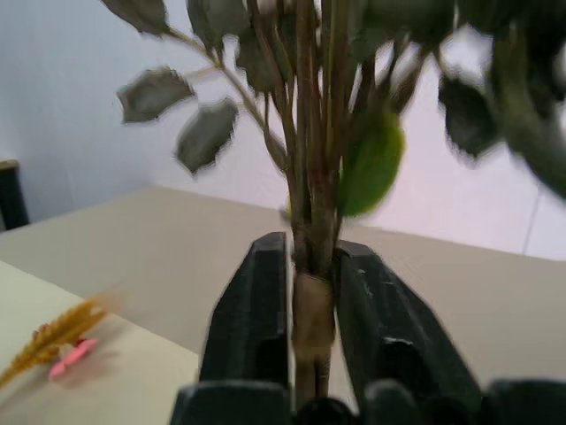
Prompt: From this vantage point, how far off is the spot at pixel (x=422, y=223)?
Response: approximately 601 mm

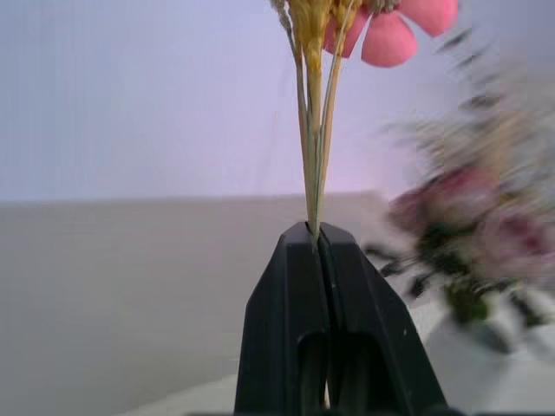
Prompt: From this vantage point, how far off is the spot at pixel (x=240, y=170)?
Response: approximately 737 mm

